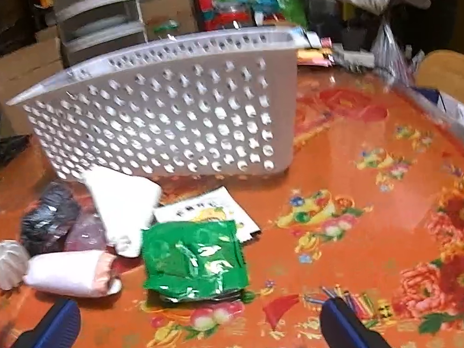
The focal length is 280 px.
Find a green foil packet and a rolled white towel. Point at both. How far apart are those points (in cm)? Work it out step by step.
Green foil packet: pixel (196, 259), depth: about 18.5 cm
Rolled white towel: pixel (73, 273), depth: about 17.4 cm
Offset across the image: about 8.3 cm
Depth offset = 18.5 - 17.4 = 1.1 cm
Straight-line distance = sqrt(offset across the image^2 + depth offset^2) = sqrt(8.3^2 + 1.1^2) = 8.4 cm
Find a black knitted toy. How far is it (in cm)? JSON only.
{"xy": [48, 218], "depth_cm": 21.7}
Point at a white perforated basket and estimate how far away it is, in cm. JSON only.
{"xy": [176, 115], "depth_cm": 22.0}
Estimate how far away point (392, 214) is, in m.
0.20
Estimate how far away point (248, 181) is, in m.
0.27
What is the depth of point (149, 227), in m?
0.21
